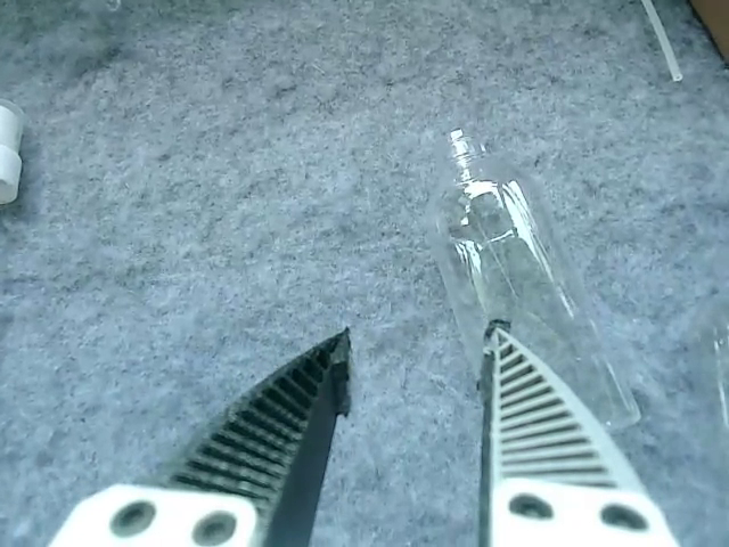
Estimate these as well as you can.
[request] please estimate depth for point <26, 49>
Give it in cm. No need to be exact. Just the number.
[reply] 25
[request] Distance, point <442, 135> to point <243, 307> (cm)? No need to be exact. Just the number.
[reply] 11
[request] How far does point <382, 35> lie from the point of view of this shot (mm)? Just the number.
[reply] 238
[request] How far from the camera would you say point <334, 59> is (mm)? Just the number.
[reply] 234
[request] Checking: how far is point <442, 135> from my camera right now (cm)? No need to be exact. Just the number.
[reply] 22
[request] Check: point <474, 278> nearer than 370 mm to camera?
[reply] Yes
